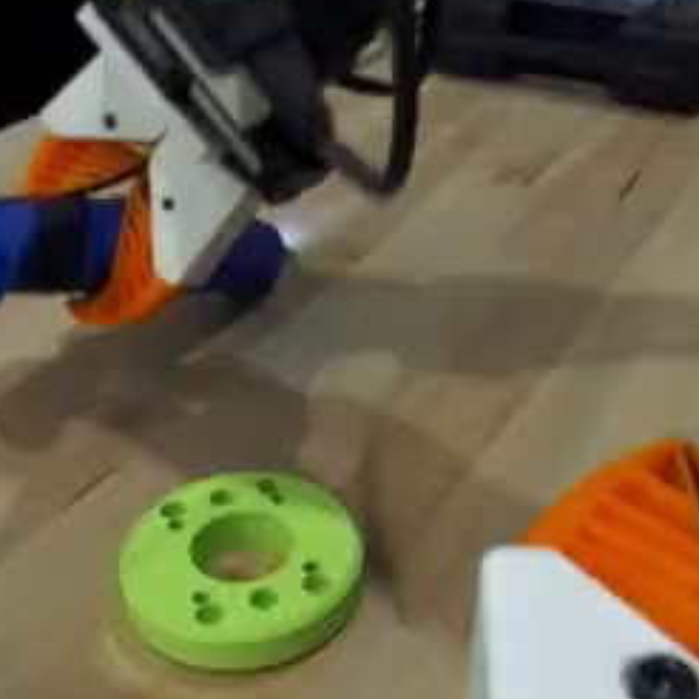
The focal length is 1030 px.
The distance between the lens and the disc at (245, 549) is 15.6 in.
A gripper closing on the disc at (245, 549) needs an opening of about 3.3 in.
